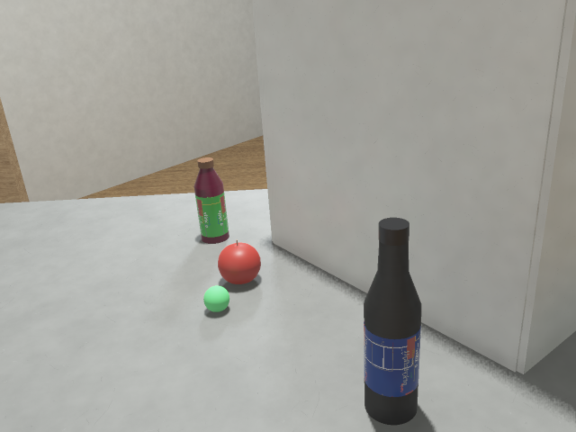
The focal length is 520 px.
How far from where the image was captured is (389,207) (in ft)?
2.40

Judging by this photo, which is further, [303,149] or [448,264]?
[303,149]

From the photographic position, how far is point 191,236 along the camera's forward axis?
3.499ft

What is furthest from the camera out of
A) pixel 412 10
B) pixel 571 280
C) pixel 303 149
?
pixel 303 149

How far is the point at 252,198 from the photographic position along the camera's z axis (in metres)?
1.24

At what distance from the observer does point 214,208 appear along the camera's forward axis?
39.32 inches

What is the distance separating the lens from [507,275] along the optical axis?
60.8 centimetres

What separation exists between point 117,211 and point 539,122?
0.96 meters

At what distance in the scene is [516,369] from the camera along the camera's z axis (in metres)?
0.64

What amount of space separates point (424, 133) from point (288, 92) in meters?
0.27

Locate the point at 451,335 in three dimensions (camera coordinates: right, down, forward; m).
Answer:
(0.222, 0.162, 0.707)

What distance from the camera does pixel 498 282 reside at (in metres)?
0.62

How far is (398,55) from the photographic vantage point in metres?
0.64

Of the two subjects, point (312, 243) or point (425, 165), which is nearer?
point (425, 165)

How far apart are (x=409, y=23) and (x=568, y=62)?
0.19 metres

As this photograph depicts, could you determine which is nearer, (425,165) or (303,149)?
(425,165)

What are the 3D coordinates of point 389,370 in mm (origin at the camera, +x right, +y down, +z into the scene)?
(106, 162, 546)

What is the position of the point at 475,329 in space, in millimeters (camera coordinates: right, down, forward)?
(242, 147, 670)

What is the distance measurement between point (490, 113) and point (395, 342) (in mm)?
266

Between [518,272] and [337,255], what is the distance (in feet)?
1.05

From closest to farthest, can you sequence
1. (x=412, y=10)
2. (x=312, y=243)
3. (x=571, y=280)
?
(x=412, y=10) → (x=571, y=280) → (x=312, y=243)

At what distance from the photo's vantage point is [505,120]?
21.78 inches

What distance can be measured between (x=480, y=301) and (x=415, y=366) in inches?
6.00
